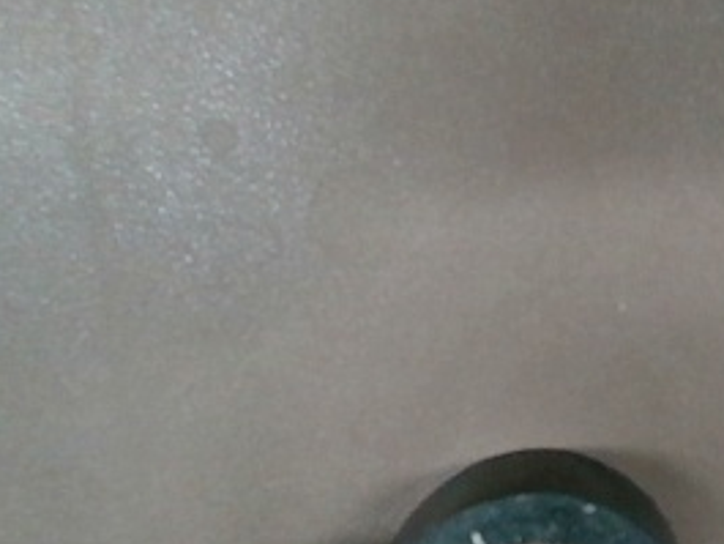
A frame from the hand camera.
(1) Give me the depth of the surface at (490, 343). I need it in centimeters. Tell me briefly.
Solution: 15.1 cm, roughly.
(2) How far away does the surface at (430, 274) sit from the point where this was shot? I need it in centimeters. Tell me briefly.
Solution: About 15.1 cm from the camera.
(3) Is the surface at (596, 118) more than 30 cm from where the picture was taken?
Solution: no
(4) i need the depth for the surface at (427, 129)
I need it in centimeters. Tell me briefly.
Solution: I'd say 14.8 cm.
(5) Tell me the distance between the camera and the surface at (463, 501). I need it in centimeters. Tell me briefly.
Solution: Roughly 14.5 cm from the viewpoint.
